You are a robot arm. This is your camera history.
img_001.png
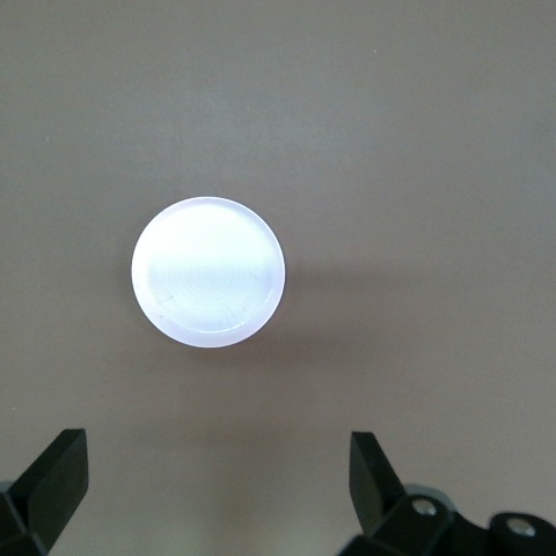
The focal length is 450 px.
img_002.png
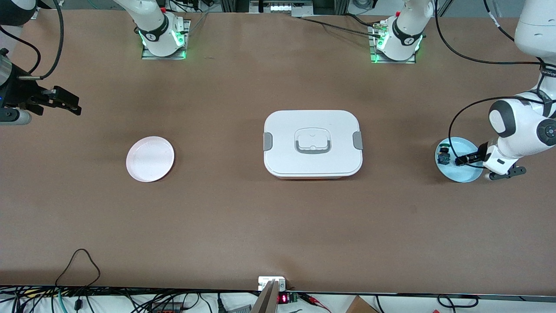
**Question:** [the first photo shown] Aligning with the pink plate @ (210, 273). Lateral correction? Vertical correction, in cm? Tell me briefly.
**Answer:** Shift 3.8 centimetres to the left and 2.4 centimetres up.

